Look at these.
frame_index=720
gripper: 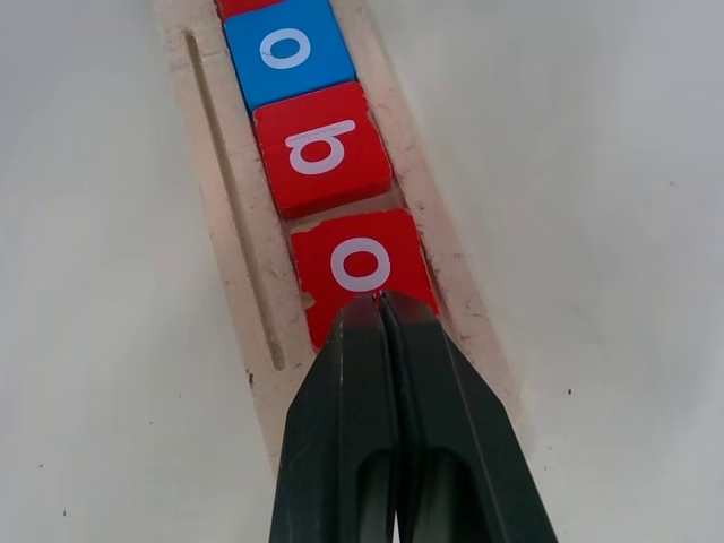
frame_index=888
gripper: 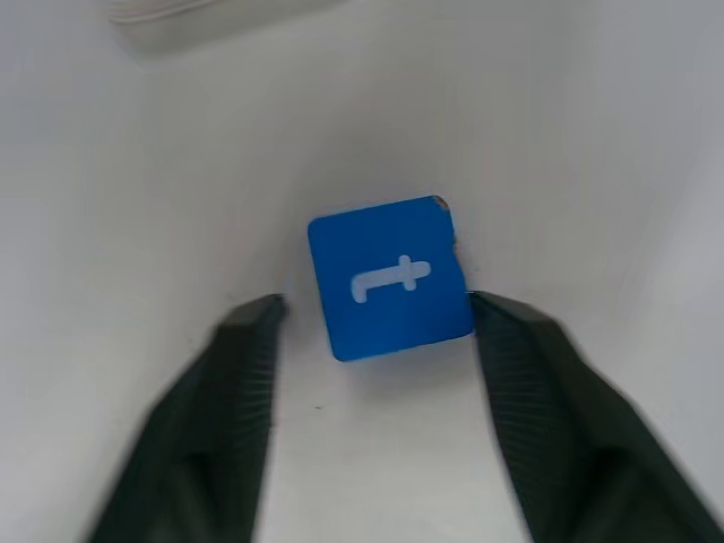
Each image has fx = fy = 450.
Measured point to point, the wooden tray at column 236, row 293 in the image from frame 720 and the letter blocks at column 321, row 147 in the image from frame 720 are 4.4 centimetres apart.
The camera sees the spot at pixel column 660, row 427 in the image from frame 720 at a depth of 11.2 centimetres.
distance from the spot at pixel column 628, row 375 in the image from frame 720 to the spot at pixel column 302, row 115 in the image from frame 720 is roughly 11.0 centimetres
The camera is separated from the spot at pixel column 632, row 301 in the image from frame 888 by 12.0 centimetres.
